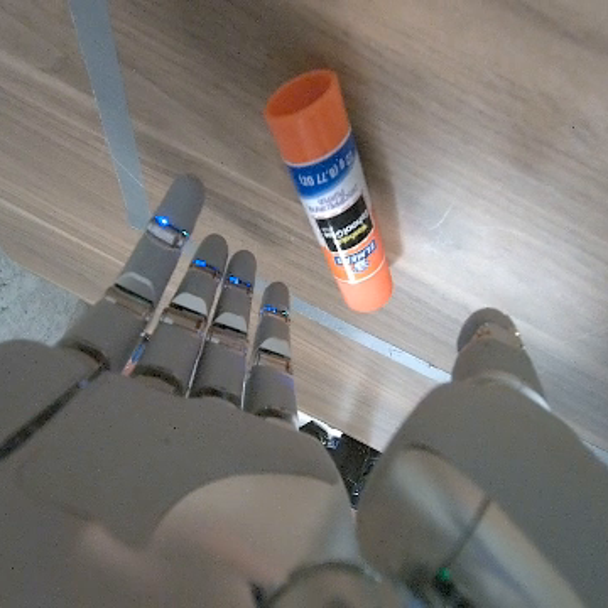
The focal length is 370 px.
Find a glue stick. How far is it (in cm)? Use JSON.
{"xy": [330, 188], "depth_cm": 13.7}
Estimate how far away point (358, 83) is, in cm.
12.8
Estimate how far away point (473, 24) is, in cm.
10.3
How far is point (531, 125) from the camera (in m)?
0.118
